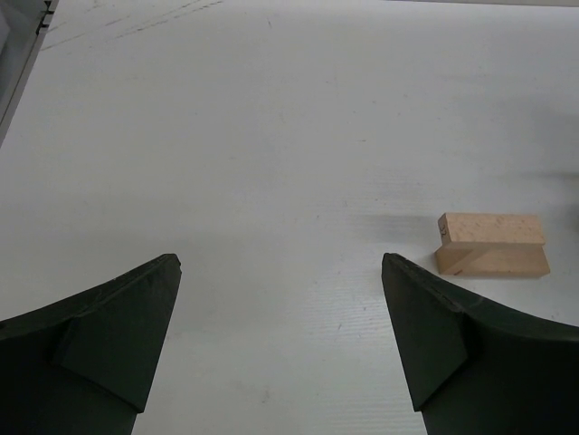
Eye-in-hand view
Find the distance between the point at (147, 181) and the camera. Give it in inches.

Approximately 14.5 in

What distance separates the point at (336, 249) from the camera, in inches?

Approximately 13.7 in

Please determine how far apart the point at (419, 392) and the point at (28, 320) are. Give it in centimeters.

Approximately 10.6 cm

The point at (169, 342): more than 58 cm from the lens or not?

No

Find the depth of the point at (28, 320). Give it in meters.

Approximately 0.081 m

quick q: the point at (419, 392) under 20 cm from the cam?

Yes

